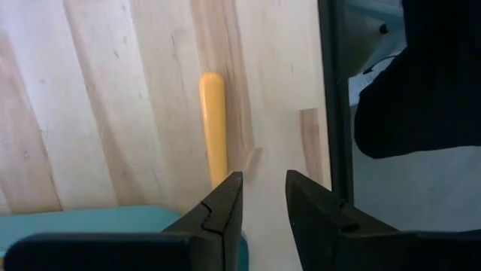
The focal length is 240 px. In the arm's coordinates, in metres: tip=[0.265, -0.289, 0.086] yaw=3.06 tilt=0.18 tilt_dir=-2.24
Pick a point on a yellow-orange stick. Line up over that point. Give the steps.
Yellow-orange stick: at (213, 123)
Where the gripper would land: (243, 137)
Error right in the picture ~ -0.025 m
Error up in the picture ~ 0.013 m
Picture right, in the arm's axes = (cos(yaw), sin(yaw)) = (cos(3.06), sin(3.06)) = (-0.997, 0.082)
Picture up, in the arm's axes = (-sin(yaw), cos(yaw)) = (-0.082, -0.997)
Move = error right * picture right + error up * picture up = -0.025 * (-0.997, 0.082) + 0.013 * (-0.082, -0.997) = (0.024, -0.015) m
Goal = tip + move = (0.265, -0.289) + (0.024, -0.015) = (0.289, -0.304) m
Distance to move = sqrt(0.024**2 + (-0.015)**2) = 0.028 m
Lined up before the move (within 0.02 m)? 0.028 >= 0.02, so no
